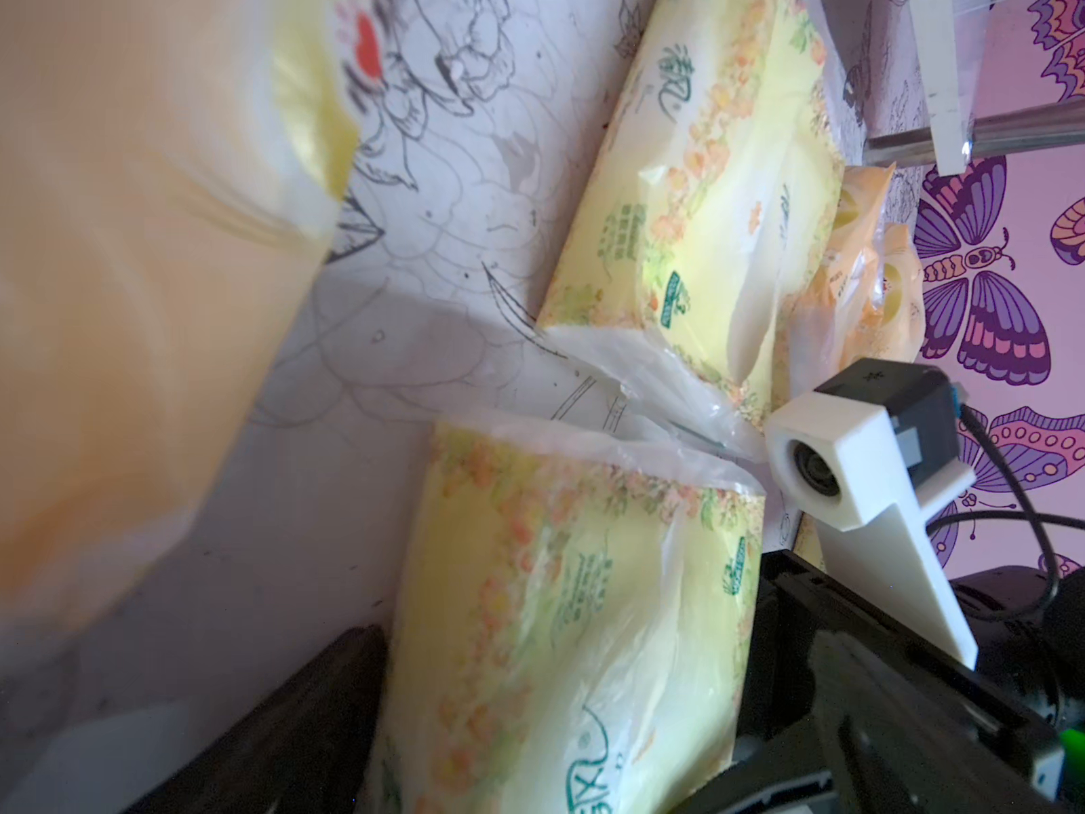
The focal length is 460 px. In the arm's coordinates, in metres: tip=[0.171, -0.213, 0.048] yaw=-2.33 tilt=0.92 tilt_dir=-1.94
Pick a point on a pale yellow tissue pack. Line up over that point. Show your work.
Pale yellow tissue pack: pixel (578, 586)
Going straight down, the gripper lands at: (602, 657)
Error right in the picture: about -0.008 m
Error up in the picture: about 0.019 m
Picture right, in the arm's axes = (cos(yaw), sin(yaw)) = (cos(-2.33), sin(-2.33)) = (-0.688, -0.725)
Picture up, in the arm's axes = (-sin(yaw), cos(yaw)) = (0.725, -0.688)
Move = error right * picture right + error up * picture up = -0.008 * (-0.688, -0.725) + 0.019 * (0.725, -0.688) = (0.019, -0.007) m
New position = tip + move = (0.171, -0.213) + (0.019, -0.007) = (0.190, -0.220) m
Length of the move = sqrt(0.019^2 + (-0.007)^2) = 0.02025 m
Lined up to begin with (within 0.02 m)? 0.02025 >= 0.02, so no
